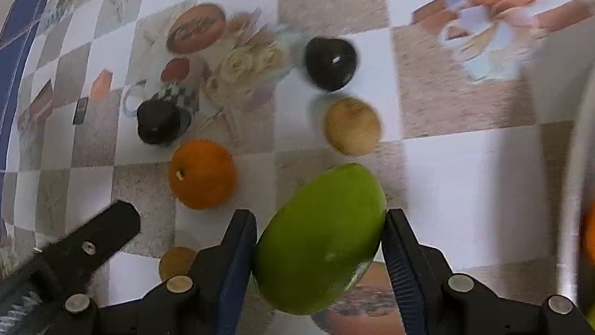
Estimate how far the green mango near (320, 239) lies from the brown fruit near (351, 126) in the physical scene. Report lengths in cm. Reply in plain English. distance from the brown fruit to the green mango is roughly 6.0 cm
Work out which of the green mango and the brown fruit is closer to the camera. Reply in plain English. Of the brown fruit and the green mango, the one nearer the lens is the green mango.
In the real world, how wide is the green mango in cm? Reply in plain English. To grasp the green mango, the gripper must open about 3.5 cm.
